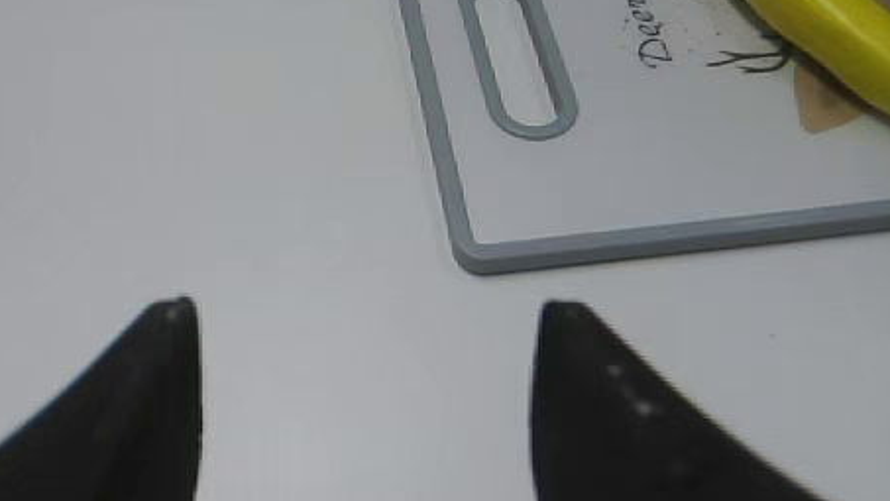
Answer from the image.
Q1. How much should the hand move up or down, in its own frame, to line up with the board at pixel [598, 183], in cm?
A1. Down 9.3 cm.

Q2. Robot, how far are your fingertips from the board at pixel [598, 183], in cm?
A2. Approx. 29.4 cm.

